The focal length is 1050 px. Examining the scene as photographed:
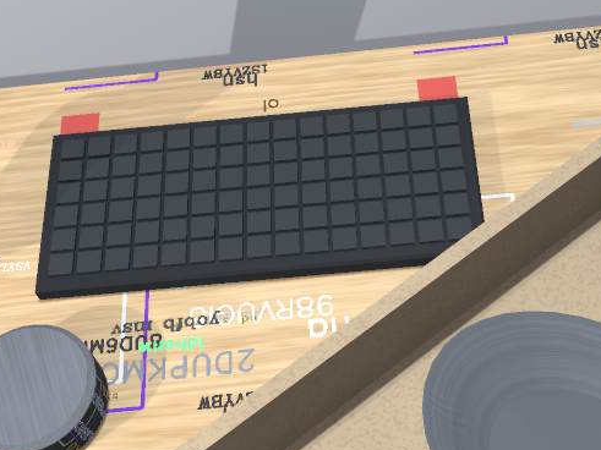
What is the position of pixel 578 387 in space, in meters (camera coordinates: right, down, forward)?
(0.159, 0.093, 0.590)

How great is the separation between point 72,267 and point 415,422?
0.25 metres

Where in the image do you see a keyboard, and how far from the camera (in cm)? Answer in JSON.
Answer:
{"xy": [257, 198], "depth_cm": 72.0}

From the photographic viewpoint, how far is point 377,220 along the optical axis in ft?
2.29

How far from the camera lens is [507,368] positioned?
581 millimetres

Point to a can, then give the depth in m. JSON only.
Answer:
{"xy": [33, 396], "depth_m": 0.644}

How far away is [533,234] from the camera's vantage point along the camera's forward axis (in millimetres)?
651

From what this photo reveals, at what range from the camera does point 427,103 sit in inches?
29.46

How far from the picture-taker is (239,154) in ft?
2.43

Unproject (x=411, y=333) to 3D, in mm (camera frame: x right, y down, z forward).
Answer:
(68, 66, 638)

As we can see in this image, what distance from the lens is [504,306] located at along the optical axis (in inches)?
26.32

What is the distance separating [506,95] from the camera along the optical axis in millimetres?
760

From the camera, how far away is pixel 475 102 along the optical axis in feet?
2.50
